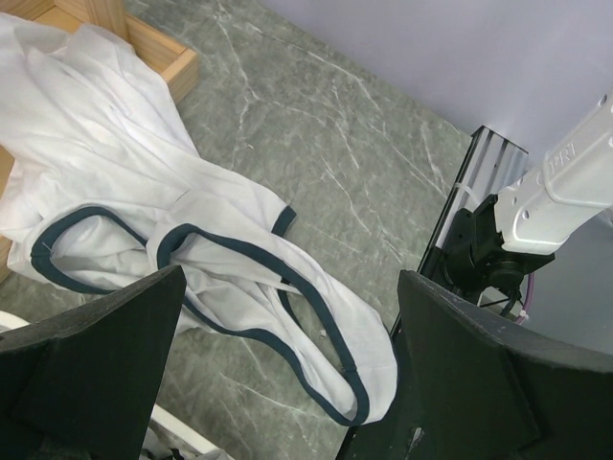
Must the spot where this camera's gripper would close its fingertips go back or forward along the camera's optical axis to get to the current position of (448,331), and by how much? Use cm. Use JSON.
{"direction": "back", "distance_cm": 5.3}

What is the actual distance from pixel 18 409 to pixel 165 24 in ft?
2.065

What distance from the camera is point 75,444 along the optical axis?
0.082 m

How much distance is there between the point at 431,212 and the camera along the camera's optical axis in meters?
0.548

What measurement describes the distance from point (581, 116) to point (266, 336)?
1.867 ft

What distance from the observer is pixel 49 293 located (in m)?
0.380

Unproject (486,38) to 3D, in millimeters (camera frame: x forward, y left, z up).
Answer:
(540, -263, 282)

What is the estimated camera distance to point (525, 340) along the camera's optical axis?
78 mm

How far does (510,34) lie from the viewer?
1.715 ft

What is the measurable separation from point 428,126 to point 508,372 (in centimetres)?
60.9

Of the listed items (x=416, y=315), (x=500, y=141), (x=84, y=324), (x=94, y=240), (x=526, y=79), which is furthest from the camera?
(x=500, y=141)

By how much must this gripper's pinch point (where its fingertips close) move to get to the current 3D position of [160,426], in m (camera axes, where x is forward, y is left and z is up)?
(0.137, 0.106, -0.132)

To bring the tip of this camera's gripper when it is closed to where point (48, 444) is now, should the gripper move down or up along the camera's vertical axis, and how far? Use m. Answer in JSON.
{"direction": "down", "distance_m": 0.025}

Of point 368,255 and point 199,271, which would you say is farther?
point 368,255

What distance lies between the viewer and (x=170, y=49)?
0.484 metres

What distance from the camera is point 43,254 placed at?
1.100 feet

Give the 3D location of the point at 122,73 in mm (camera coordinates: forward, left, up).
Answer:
(429, 212, 184)

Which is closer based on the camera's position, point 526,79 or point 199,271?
point 199,271

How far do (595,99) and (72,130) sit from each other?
0.686 meters

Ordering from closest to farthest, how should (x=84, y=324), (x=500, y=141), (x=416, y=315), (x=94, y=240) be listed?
1. (x=84, y=324)
2. (x=416, y=315)
3. (x=94, y=240)
4. (x=500, y=141)

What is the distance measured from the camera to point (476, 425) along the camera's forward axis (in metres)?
0.081

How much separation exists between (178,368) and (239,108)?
353 millimetres

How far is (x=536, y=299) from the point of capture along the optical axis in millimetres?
536

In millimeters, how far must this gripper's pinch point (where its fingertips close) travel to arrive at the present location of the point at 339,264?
331

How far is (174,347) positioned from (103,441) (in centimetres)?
31.8

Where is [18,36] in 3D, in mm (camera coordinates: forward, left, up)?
(411, 317, 216)
